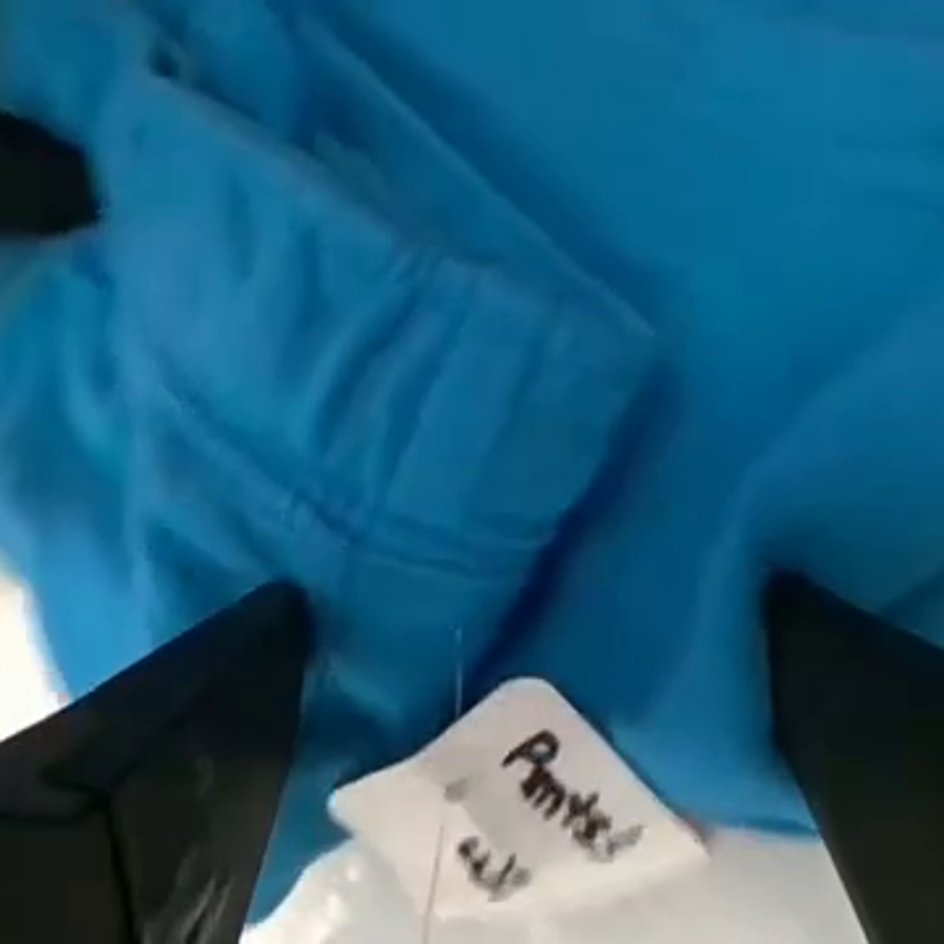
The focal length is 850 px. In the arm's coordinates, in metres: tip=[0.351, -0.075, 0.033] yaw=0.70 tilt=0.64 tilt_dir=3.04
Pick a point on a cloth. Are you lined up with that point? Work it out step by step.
Cloth: at (659, 313)
Going straight down, the gripper lands at: (567, 612)
Error right in the picture ≈ 0.013 m
Error up in the picture ≈ 0.042 m
Picture right, in the arm's axes = (cos(yaw), sin(yaw)) = (cos(0.70), sin(0.70)) = (0.765, 0.644)
Picture up, in the arm's axes = (-sin(yaw), cos(yaw)) = (-0.644, 0.765)
Move = error right × picture right + error up × picture up = 0.013 × (0.765, 0.644) + 0.042 × (-0.644, 0.765) = (-0.017, 0.041) m
New position = tip + move = (0.351, -0.075) + (-0.017, 0.041) = (0.334, -0.034) m
Length of the move = √((-0.017)² + 0.041²) = 0.044 m
Lined up (within 0.02 m)? 0.044 ≥ 0.02, so no
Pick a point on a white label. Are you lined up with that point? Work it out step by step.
White label: at (510, 803)
Going straight down, the gripper lands at: (567, 612)
Error right in the picture ≈ -0.006 m
Error up in the picture ≈ -0.026 m
Picture right, in the arm's axes = (cos(yaw), sin(yaw)) = (cos(0.70), sin(0.70)) = (0.765, 0.644)
Picture up, in the arm's axes = (-sin(yaw), cos(yaw)) = (-0.644, 0.765)
Move = error right × picture right + error up × picture up = -0.006 × (0.765, 0.644) + (-0.026) × (-0.644, 0.765) = (0.012, -0.024) m
New position = tip + move = (0.351, -0.075) + (0.012, -0.024) = (0.363, -0.099) m
Length of the move = √(0.012² + (-0.024)²) = 0.027 m
Lined up (within 0.02 m)? 0.027 ≥ 0.02, so no
